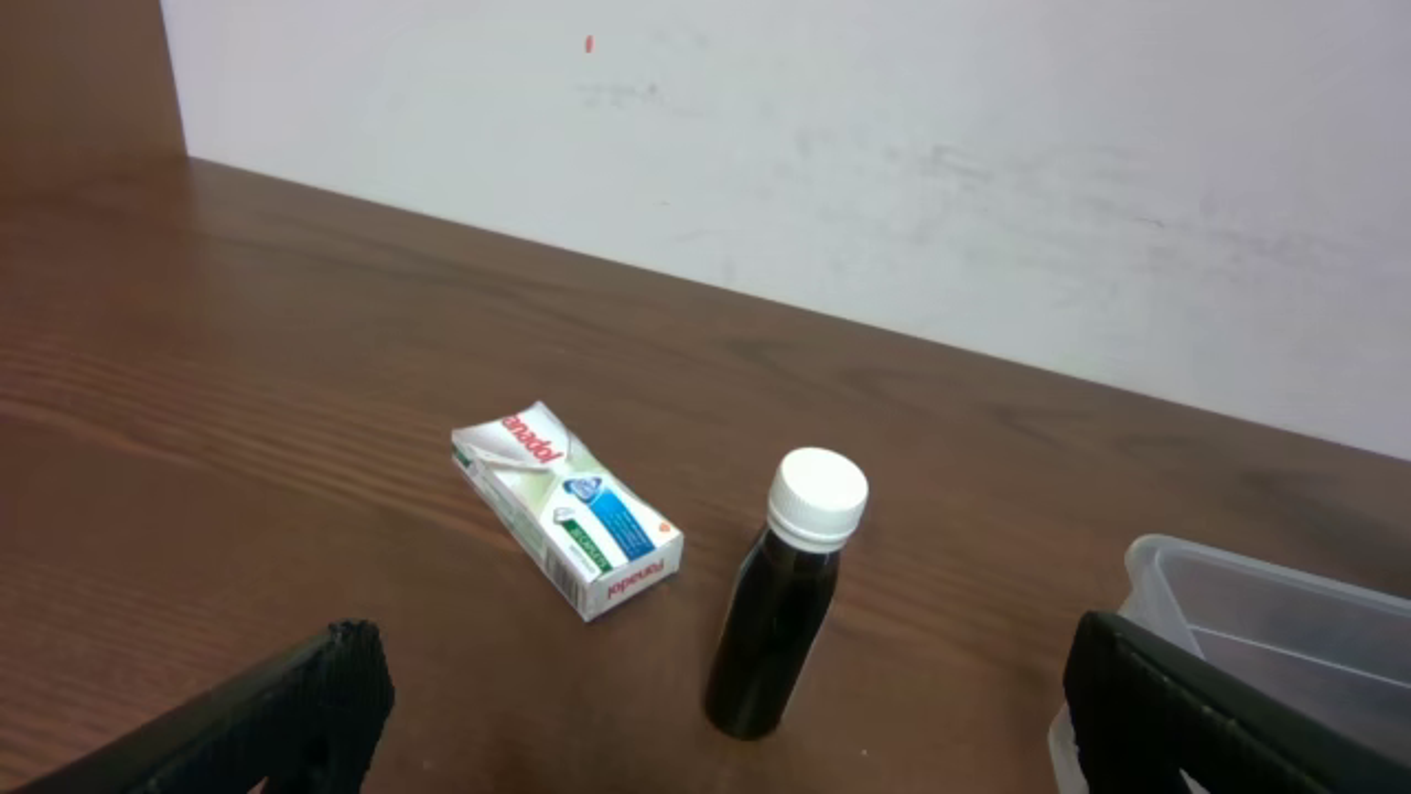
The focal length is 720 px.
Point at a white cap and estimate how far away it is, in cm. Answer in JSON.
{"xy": [821, 484], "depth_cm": 22.2}
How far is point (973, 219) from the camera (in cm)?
55.3
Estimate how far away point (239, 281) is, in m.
0.475
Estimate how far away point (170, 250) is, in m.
0.494
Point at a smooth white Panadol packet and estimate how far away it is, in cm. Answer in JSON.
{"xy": [600, 541], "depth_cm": 29.5}
